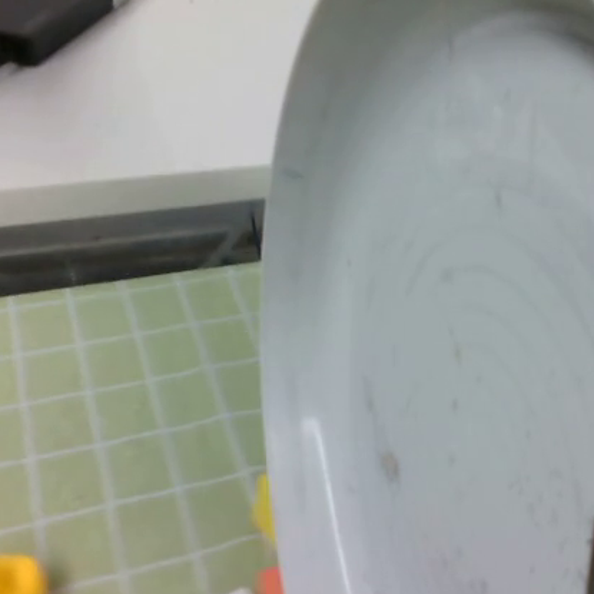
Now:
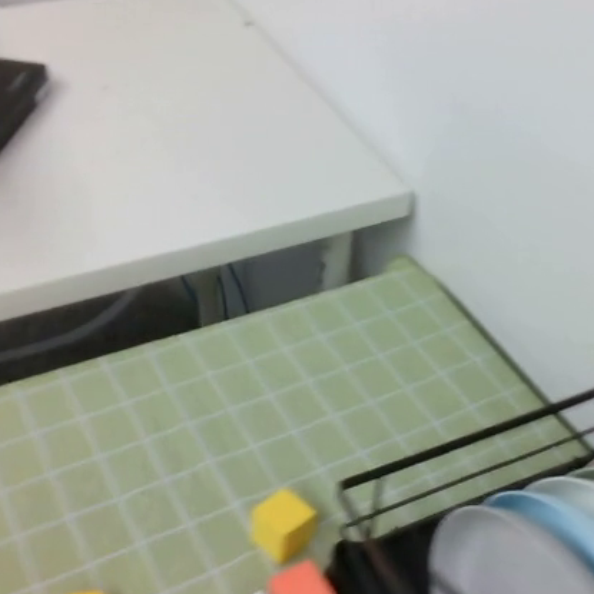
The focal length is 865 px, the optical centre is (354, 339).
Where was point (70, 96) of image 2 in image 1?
[153, 6]
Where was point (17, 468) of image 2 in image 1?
out of view
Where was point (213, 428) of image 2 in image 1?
[236, 378]
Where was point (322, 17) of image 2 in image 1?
out of view
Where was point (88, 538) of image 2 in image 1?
[46, 489]
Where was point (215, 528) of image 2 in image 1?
[210, 500]
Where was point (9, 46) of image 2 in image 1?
out of view
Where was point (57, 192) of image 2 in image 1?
[112, 96]
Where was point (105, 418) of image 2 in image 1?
[106, 349]
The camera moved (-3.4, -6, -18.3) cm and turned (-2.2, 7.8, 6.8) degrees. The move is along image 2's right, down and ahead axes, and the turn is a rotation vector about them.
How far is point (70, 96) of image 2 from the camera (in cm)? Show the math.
Same point in image 1: (153, 6)
Lens distortion: small
Without the rotation = (153, 6) rotated by (2.2, -7.8, -6.8) degrees = (-23, -14)
Disparity in y = -14 - 96 = -110 px
Pixels from centre = -14 - 339 = -353 px
Depth = (focal length · move down - pixels from centre · move ahead) / disparity = (865 · (-6) - (-353) · (-18.3)) / (-110) = (-5190 - 6459.9) / (-110) = -11649.9 / (-110) = 105.9 cm
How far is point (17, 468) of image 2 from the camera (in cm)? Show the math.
Same point in image 1: out of view, so can't triangulate
Depth by eye ≈ 71.8 cm
